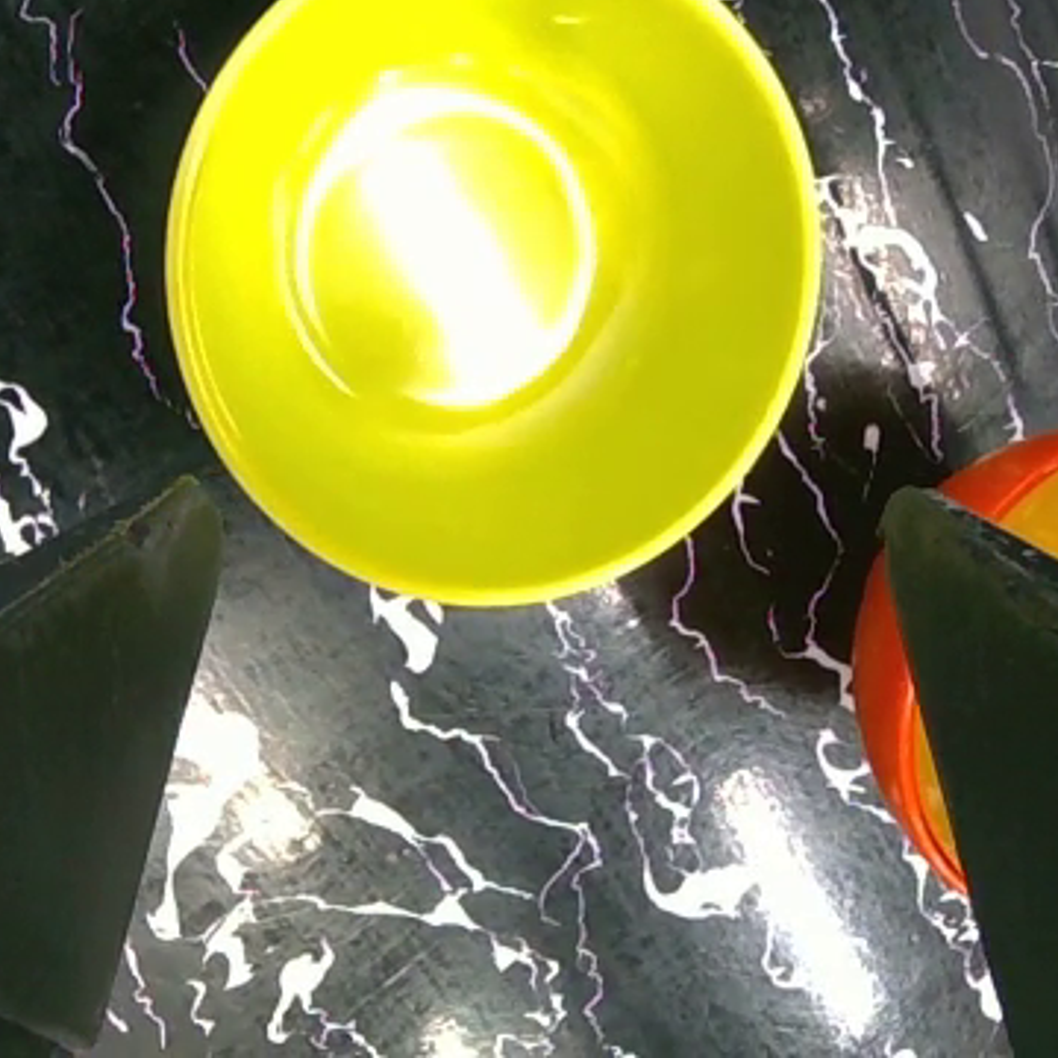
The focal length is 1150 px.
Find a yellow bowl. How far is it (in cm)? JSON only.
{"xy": [498, 242], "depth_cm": 22.9}
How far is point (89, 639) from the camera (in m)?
0.106
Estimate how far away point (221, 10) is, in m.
0.211
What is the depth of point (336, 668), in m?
0.240
